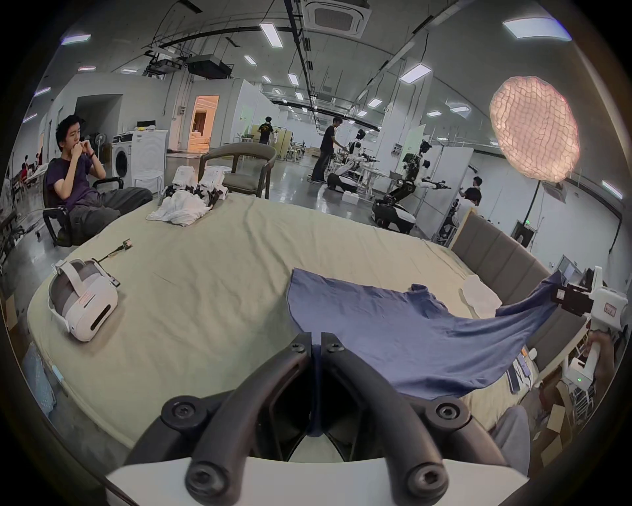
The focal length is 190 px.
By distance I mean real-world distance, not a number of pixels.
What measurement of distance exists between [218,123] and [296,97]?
129.34 inches

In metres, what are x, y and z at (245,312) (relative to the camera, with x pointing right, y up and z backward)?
(-0.157, -0.132, -0.381)

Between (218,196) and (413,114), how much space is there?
259.53 inches

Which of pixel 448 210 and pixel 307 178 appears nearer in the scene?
pixel 448 210

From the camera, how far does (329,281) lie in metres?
0.542

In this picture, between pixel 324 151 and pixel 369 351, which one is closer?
pixel 369 351

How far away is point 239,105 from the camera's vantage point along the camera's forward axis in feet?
15.894

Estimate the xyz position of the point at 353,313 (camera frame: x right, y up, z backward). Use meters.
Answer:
(0.095, -0.156, -0.461)

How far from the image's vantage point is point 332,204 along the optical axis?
127.15 inches

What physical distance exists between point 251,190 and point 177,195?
696 millimetres

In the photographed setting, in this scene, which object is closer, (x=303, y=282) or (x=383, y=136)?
(x=303, y=282)

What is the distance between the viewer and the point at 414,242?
1112 mm

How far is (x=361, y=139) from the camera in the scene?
3662 mm

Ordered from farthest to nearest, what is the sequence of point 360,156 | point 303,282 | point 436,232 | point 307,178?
point 307,178 → point 360,156 → point 436,232 → point 303,282

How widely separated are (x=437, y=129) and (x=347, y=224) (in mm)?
8272

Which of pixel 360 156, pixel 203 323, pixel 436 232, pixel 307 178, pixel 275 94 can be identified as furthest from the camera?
pixel 275 94

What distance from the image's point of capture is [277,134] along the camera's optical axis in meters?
6.203

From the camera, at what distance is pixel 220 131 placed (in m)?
5.229

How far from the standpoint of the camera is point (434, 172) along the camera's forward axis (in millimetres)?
2955

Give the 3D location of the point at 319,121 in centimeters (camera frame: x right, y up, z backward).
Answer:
(13.0, 523.7, -624.3)

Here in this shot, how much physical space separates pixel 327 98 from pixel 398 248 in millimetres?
8091

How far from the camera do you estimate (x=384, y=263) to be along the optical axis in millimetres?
747

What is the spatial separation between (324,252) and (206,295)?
439 millimetres
